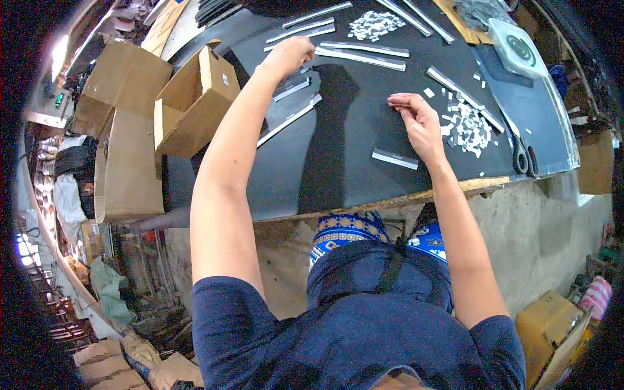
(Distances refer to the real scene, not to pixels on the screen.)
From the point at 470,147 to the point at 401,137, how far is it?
142 millimetres

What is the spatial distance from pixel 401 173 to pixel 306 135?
0.197 metres

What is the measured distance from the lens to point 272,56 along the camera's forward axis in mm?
275

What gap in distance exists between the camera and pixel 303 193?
0.379 m

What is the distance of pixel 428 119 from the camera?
0.871 ft

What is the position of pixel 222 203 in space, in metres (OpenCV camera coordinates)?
(-0.119, 0.014, 0.215)

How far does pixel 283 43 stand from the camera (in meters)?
0.281

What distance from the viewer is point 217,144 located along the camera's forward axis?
0.233 m

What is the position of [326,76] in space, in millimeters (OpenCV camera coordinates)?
(7, -250, 379)

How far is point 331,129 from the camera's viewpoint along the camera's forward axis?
1.219 feet

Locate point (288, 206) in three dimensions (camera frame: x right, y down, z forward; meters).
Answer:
(-0.068, 0.027, 0.387)

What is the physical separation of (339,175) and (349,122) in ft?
0.347

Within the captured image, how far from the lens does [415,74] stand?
0.324 metres

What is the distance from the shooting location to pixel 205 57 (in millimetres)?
335

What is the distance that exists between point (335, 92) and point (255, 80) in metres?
0.171

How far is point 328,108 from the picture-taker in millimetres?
373
